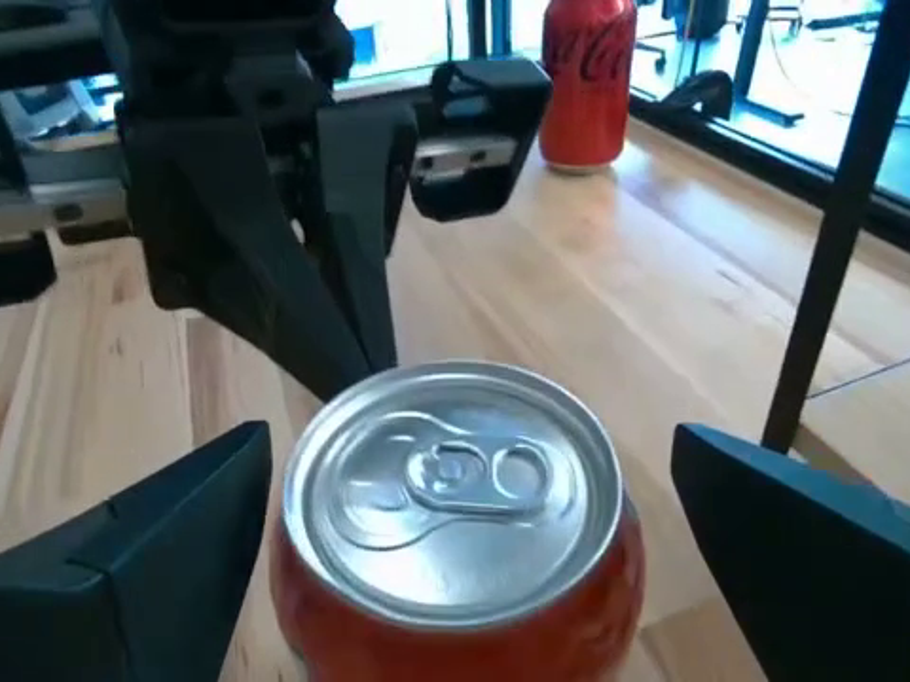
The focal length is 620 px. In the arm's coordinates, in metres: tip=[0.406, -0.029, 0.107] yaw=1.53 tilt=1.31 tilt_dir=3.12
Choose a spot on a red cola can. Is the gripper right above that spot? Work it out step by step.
Red cola can: at (457, 557)
Going straight down, the gripper lands at: (488, 447)
Error right in the image ≈ -0.006 m
Error up in the image ≈ -0.025 m
Image right, in the arm's axes = (cos(yaw), sin(yaw)) = (cos(1.53), sin(1.53)) = (0.041, 0.999)
Image up, in the arm's axes = (-sin(yaw), cos(yaw)) = (-0.999, 0.041)
Move = error right × image right + error up × image up = -0.006 × (0.041, 0.999) + (-0.025) × (-0.999, 0.041) = (0.025, -0.007) m
Goal = tip + move = (0.406, -0.029) + (0.025, -0.007) = (0.431, -0.036) m
Length of the move = √(0.025² + (-0.007)²) = 0.026 m
Lined up (within 0.02 m)? 0.026 ≥ 0.02, so no
